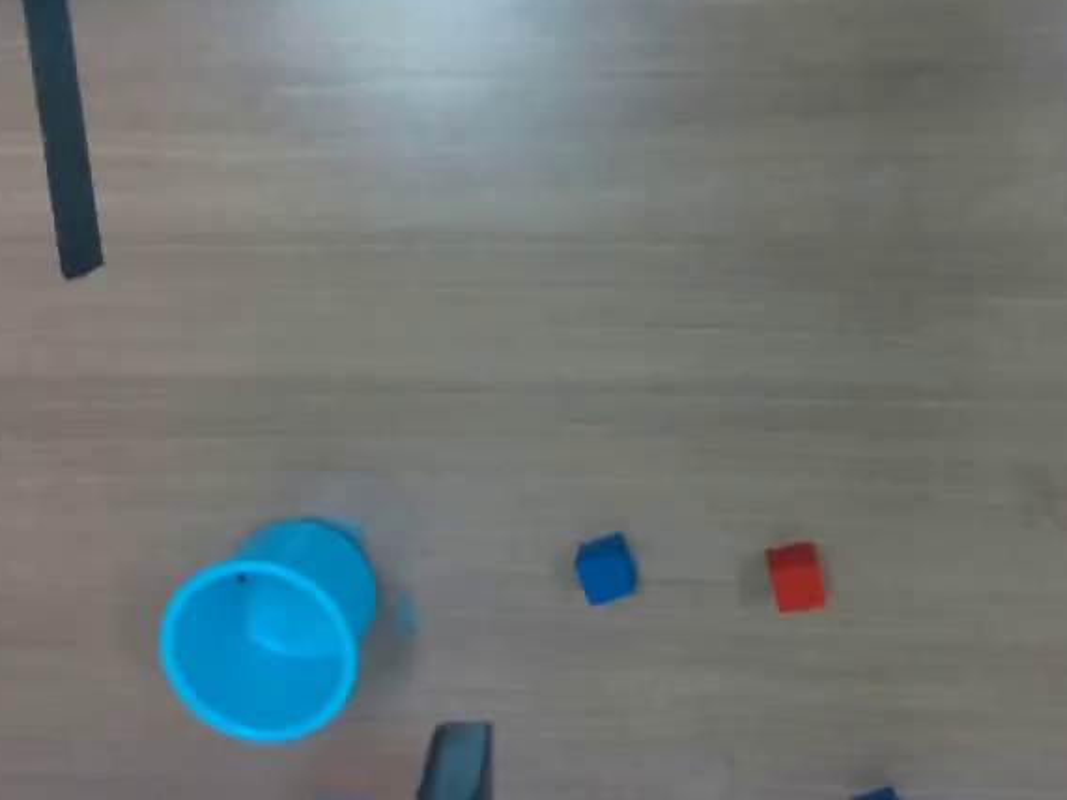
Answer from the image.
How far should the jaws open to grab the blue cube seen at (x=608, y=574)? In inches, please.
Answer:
Maybe 1.2 in.
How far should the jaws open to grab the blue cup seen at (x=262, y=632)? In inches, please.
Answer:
Maybe 3.7 in.
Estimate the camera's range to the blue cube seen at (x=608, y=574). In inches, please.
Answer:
I'd say 23.6 in.
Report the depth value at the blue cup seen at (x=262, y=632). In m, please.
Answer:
Around 0.645 m.
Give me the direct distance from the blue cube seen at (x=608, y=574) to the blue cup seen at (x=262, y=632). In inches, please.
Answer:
About 8.0 in apart.
